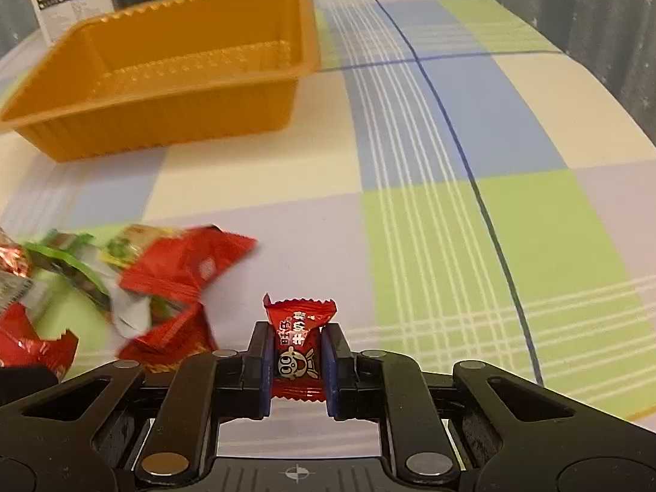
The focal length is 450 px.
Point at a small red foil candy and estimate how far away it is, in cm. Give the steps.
Pixel: (296, 319)
Endpoints: (291, 398), (300, 299)
Apparent span = √((300 − 291)² + (398 − 299)²) = 99 px
Actual span ≈ 3.2 cm
Distance = focal length × actual span / apparent span = 450 × 3.2 / 99 = 14.5 cm
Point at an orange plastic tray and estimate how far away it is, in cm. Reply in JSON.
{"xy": [212, 64], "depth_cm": 43.4}
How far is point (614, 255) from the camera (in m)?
0.215
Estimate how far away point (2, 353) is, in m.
0.160
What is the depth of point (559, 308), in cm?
20.1
